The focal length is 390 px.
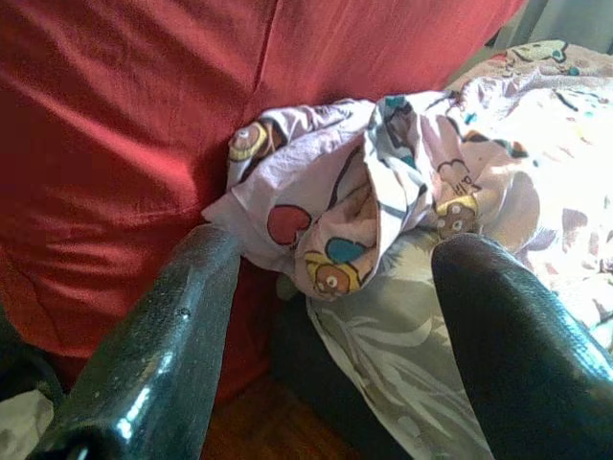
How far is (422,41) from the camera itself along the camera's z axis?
0.609 meters

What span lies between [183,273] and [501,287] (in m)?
0.060

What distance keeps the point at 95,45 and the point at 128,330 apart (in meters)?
0.294

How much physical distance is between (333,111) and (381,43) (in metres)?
0.117

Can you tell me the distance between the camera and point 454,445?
48.4cm

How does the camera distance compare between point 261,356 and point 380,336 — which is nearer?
point 380,336

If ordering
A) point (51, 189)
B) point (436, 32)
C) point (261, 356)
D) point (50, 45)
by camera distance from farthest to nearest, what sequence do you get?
point (261, 356)
point (436, 32)
point (51, 189)
point (50, 45)

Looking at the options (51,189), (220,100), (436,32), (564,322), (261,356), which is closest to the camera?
(564,322)

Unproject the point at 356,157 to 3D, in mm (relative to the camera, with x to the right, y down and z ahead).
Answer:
(67, -101, 528)

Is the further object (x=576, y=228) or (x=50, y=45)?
(x=576, y=228)

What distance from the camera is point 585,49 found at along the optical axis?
1174 mm

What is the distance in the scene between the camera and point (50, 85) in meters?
0.281

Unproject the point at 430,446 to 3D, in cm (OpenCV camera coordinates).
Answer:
(16.3, 28.4, 50.9)

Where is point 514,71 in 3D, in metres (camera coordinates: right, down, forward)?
(0.550, -0.425, 1.014)

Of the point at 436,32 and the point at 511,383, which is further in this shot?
the point at 436,32

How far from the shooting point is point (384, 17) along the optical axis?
50.2 centimetres

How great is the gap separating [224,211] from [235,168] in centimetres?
5.6

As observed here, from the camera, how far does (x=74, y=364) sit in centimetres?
52.0

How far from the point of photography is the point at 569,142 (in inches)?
30.07

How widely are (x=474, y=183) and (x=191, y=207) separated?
36.2 cm

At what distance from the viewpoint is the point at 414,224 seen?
1.588ft

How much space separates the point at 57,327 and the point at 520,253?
1.900 ft

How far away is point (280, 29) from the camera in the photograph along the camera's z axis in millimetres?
396
